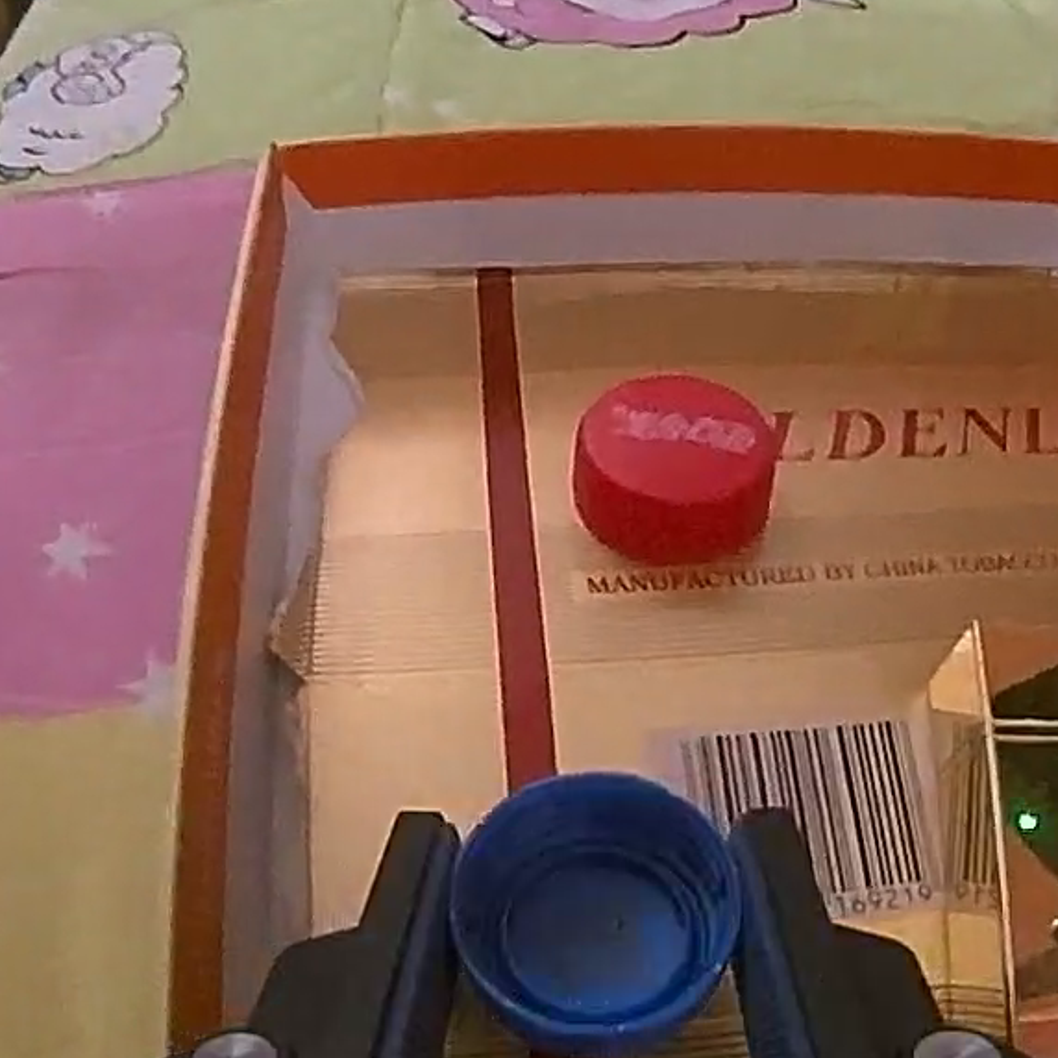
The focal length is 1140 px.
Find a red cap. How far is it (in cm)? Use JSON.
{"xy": [677, 455], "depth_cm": 16.2}
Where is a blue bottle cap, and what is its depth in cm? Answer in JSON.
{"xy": [594, 907], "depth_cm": 11.7}
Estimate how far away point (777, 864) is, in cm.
10.4
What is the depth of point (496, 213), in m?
0.192
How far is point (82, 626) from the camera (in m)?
0.156
